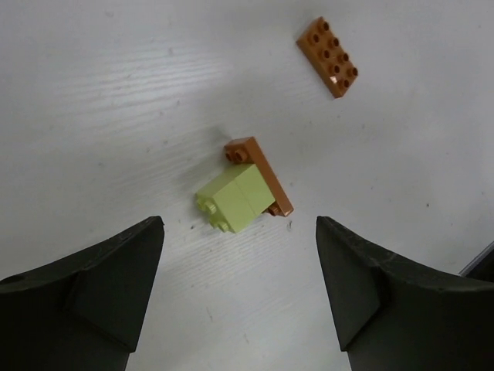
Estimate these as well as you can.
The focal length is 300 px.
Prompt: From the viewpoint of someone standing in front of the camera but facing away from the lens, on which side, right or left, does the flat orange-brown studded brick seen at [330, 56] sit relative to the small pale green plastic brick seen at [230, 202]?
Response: right

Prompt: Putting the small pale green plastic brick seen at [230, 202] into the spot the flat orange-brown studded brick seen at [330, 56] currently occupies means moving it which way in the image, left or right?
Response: right

